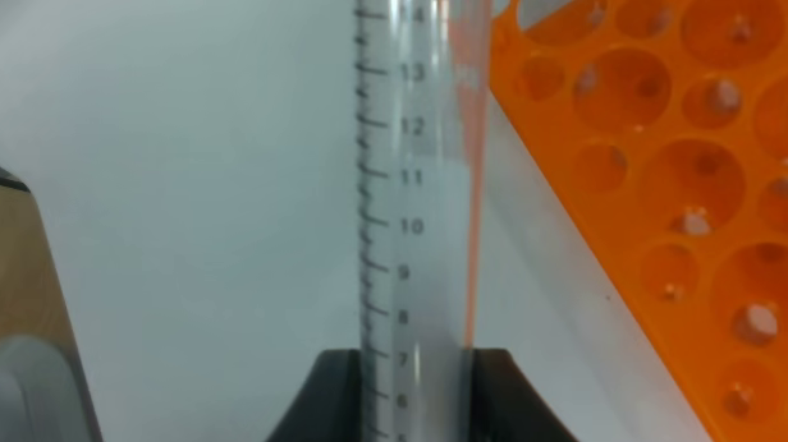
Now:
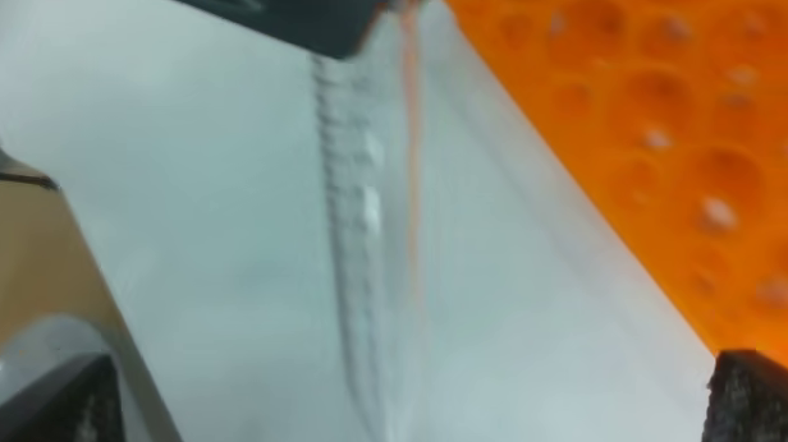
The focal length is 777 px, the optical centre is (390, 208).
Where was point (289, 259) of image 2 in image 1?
[272, 303]
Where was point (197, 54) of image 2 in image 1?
[207, 61]
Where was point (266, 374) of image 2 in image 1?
[225, 431]
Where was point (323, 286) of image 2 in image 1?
[304, 339]
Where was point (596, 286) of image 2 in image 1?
[620, 388]
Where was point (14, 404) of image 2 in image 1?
on the gripper
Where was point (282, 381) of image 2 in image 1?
[241, 441]
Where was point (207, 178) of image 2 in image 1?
[196, 198]
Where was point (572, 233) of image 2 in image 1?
[599, 320]
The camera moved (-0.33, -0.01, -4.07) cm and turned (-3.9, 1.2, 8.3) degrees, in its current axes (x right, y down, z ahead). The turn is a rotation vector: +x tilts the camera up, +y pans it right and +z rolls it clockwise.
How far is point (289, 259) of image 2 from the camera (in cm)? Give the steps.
Same point in image 1: (272, 303)
Lens distortion: small
With the camera's turn undone = (272, 303) rotated by (3.9, -1.2, -8.3) degrees = (267, 267)
Parallax in x = 267 - 289 = -22 px
Pixels from centre = 267 - 390 = -123 px
Depth = (focal length × move right - pixels from centre × move ahead) / parallax = (777 × (-0.33) - (-123) × (-4.07)) / (-22) = (-256.41 - 500.61) / (-22) = -757.02 / (-22) = 34.4 cm
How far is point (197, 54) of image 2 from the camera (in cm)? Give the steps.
Same point in image 1: (207, 61)
Lens distortion: small
With the camera's turn undone = (207, 61) rotated by (3.9, -1.2, -8.3) degrees = (163, 35)
Parallax in x = 163 - 197 = -34 px
Pixels from centre = 163 - 390 = -227 px
Depth = (focal length × move right - pixels from centre × move ahead) / parallax = (777 × (-0.33) - (-227) × (-4.07)) / (-34) = (-256.41 - 923.89) / (-34) = -1180.3 / (-34) = 34.7 cm
